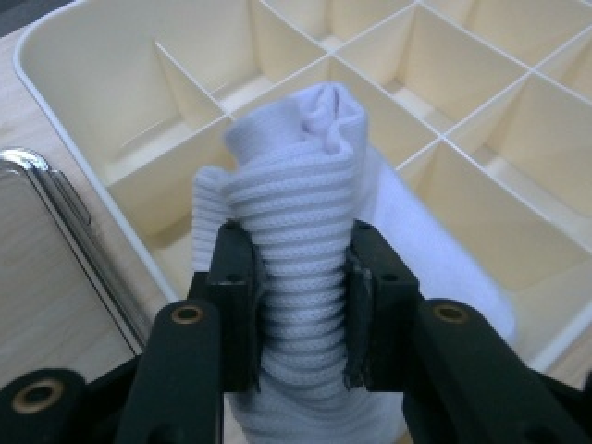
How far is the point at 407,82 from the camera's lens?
232mm

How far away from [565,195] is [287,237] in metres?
0.174

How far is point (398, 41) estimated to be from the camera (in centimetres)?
21.0

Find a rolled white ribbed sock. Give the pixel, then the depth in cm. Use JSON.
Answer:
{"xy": [306, 230], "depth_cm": 8.5}

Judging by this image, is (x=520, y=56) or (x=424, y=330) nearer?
(x=424, y=330)

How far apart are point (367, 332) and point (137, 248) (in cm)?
6.4

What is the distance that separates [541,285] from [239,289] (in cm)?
13.7

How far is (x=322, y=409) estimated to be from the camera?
8.5 cm

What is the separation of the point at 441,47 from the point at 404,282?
169 millimetres

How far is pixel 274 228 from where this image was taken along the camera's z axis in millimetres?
85

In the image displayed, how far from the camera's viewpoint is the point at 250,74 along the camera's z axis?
23.5 centimetres

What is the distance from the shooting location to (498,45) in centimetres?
23.8

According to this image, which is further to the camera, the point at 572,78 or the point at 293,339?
the point at 572,78

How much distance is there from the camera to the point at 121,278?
0.593 feet

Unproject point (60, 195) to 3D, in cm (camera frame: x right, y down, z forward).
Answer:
(-12.3, -1.4, 19.9)

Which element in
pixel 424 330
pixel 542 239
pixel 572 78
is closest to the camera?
pixel 424 330

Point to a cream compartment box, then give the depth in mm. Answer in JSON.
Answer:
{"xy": [100, 56], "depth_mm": 170}

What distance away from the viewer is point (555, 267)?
0.154 m

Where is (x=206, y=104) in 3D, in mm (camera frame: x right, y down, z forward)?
(-40, -52, 175)
